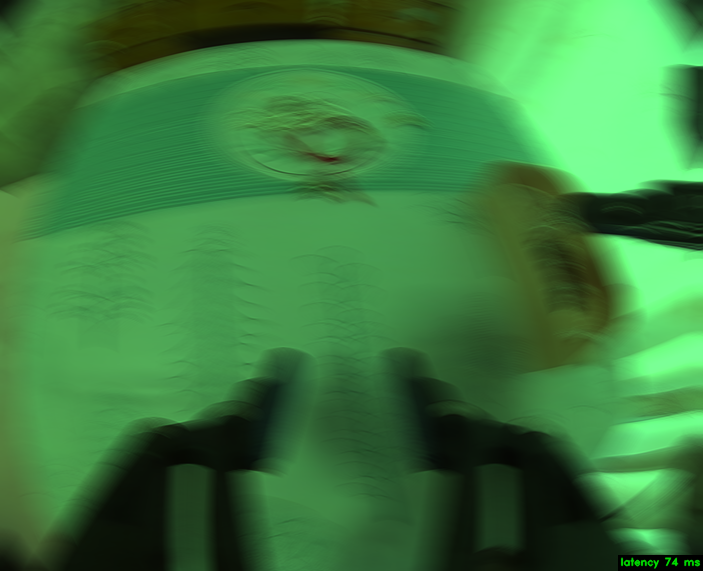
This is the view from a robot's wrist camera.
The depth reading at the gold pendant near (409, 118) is 26.2 cm.
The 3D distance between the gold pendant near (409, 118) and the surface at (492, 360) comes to 25.2 cm.
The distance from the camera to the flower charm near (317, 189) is 20.9 cm.
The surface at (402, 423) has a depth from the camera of 16.0 cm.
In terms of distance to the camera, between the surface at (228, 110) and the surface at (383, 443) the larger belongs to the surface at (228, 110).
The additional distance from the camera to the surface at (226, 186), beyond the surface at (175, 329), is 4.3 cm.
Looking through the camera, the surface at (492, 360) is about 18.5 cm away.
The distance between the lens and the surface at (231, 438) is 6.4 cm.
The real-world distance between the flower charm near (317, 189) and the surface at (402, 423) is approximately 17.9 cm.
